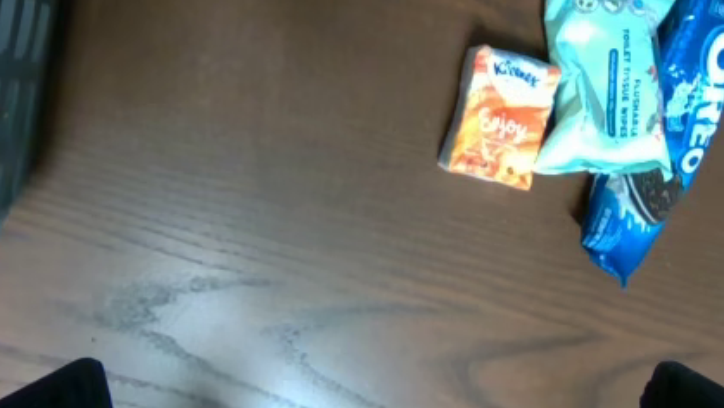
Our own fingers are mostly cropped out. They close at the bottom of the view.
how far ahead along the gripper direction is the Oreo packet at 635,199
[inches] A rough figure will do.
9 inches
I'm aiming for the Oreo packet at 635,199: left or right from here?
Right
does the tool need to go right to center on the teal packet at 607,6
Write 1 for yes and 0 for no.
1
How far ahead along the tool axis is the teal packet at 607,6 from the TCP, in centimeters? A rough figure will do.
25 centimeters
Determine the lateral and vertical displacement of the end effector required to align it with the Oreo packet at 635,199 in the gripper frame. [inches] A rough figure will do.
6 inches right, 3 inches down
